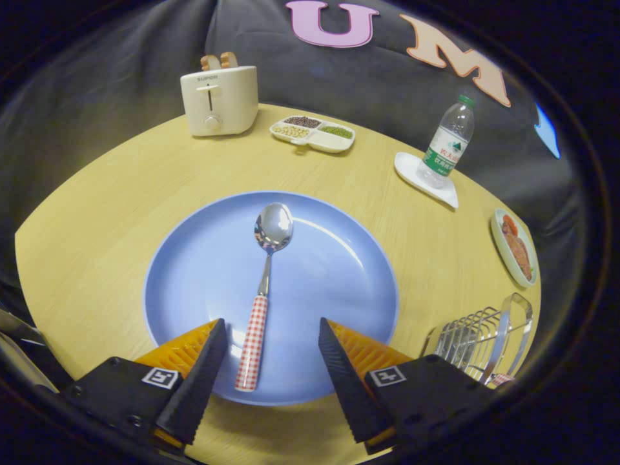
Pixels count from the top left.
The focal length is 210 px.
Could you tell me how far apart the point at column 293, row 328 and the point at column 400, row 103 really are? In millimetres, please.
639

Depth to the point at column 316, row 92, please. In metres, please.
0.512

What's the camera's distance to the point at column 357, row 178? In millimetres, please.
315

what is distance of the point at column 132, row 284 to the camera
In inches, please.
6.2

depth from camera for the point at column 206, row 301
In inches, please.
6.2

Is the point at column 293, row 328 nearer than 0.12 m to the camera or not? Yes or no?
No

